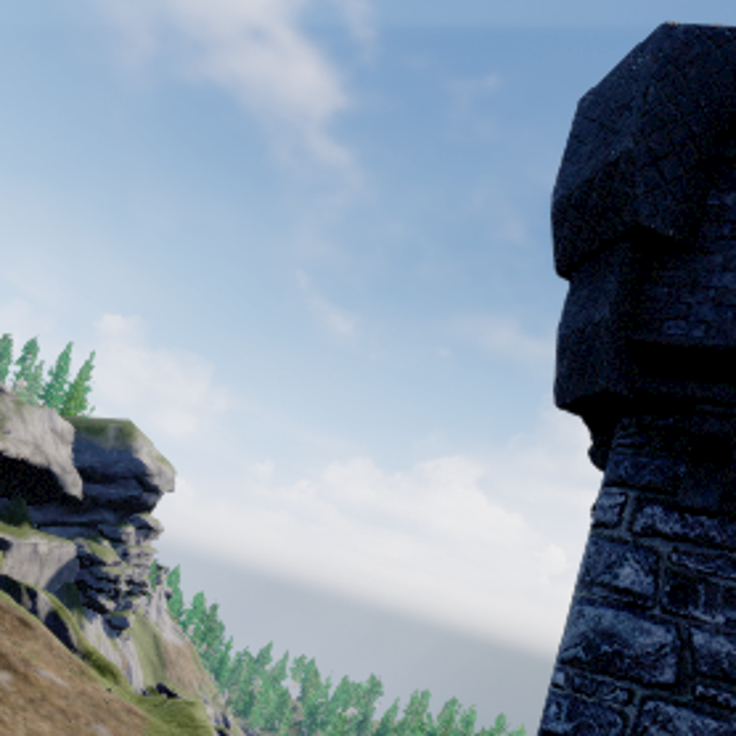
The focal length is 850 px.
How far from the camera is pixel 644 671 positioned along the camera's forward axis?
6727mm

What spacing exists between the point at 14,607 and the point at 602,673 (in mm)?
44222

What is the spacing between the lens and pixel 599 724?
264 inches

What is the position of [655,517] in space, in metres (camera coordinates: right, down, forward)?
(2.44, 1.32, 7.20)

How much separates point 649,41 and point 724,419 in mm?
3355

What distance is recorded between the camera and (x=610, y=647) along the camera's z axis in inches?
272

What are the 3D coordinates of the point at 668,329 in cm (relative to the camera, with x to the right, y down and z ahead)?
(250, -25, 733)

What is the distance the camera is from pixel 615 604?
23.1 ft

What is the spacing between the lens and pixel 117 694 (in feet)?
132

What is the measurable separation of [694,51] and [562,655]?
5.29m

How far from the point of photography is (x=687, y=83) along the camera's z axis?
781 centimetres

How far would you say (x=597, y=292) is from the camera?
778 cm

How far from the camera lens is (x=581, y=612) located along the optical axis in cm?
722

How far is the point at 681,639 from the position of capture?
22.0 feet

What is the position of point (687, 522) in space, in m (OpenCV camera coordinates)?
(2.66, 1.35, 7.08)
